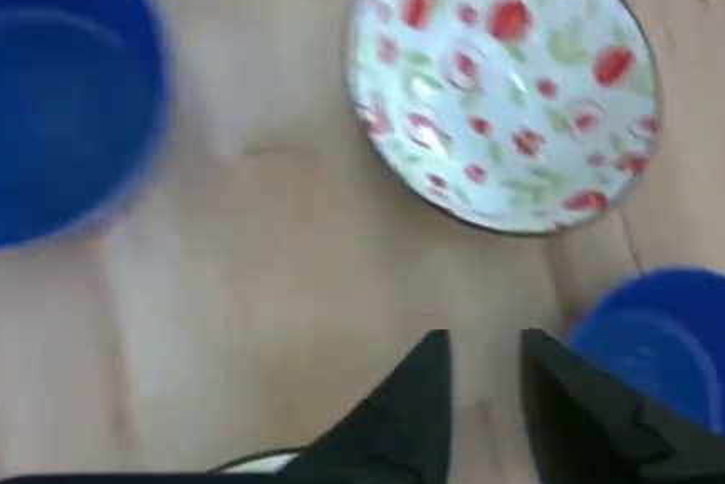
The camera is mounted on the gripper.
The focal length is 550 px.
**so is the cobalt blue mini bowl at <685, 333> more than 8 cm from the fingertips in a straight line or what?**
Yes.

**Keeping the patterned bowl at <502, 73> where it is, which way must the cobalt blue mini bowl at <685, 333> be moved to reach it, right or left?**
Left.

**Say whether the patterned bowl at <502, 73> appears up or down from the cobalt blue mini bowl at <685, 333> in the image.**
Up.

